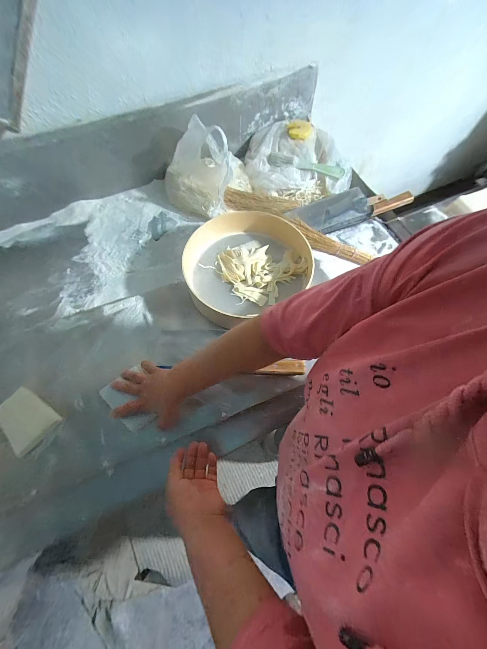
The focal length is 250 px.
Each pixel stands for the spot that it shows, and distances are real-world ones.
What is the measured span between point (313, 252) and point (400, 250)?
436 millimetres

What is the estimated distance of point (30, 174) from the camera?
613 mm

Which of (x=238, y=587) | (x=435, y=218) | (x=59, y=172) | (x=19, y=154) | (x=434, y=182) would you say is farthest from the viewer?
(x=434, y=182)

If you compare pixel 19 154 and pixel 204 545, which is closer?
pixel 204 545

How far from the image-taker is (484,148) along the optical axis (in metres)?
1.36

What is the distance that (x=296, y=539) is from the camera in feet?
0.73

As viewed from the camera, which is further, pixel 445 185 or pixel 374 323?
pixel 445 185

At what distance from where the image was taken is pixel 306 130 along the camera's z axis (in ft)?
2.46

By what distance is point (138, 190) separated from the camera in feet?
2.46

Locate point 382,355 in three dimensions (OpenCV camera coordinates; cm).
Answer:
(11.3, 2.5, 20.5)

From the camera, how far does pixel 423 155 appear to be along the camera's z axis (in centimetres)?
128.0

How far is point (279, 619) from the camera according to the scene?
24.7 centimetres

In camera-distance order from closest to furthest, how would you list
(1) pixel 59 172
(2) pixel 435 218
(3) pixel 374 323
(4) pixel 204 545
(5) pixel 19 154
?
1. (3) pixel 374 323
2. (4) pixel 204 545
3. (5) pixel 19 154
4. (1) pixel 59 172
5. (2) pixel 435 218

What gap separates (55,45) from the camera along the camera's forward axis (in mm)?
478

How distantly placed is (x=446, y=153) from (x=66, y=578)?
2.56 m

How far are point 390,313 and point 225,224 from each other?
0.54 m

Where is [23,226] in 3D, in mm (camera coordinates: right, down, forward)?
(-607, -269, 695)

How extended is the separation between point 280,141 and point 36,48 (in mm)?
565

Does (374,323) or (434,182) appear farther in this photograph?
(434,182)

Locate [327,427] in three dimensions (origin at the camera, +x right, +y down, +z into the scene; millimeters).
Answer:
(81, 99, 242)

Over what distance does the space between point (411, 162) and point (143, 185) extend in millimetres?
1338

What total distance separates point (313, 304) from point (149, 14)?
0.78 metres

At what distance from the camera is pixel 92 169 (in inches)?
26.66
